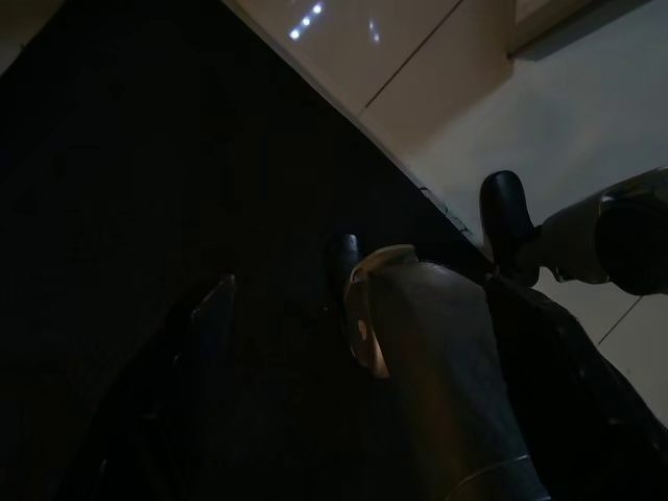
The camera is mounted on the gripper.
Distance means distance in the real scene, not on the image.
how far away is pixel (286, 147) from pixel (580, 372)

A string stretched from pixel (580, 372) to pixel (286, 147) would measure 57.5 centimeters.

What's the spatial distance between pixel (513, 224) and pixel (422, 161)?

The real-world distance between pixel (513, 224) and pixel (422, 161) is approximately 16.3 centimeters.

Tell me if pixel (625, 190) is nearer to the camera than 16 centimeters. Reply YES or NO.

NO

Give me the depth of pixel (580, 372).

From the lens, pixel (580, 372) is about 7.0 centimeters away.

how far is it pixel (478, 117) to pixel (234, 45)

The distance separating pixel (478, 117) and pixel (234, 45) is roughly 36.9 centimeters.

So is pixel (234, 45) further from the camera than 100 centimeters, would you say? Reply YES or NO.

NO

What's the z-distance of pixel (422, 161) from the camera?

Seen from the camera, pixel (422, 161) lies at a depth of 62.3 centimeters.

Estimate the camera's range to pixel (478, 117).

Looking through the camera, pixel (478, 117) is about 61.8 centimeters away.

